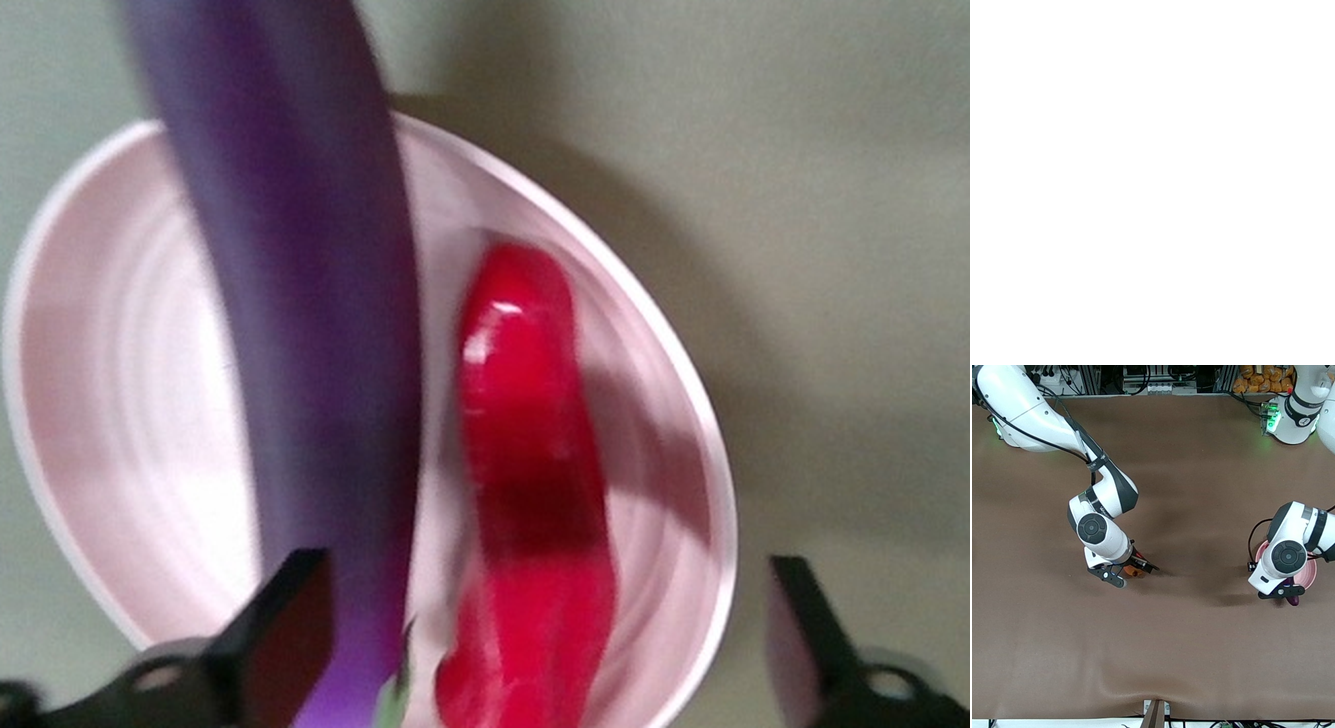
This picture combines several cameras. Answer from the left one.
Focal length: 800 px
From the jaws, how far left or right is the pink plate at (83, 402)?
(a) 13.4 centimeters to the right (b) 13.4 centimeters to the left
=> b
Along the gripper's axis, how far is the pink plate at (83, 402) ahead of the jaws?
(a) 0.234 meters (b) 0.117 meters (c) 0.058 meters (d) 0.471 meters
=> c
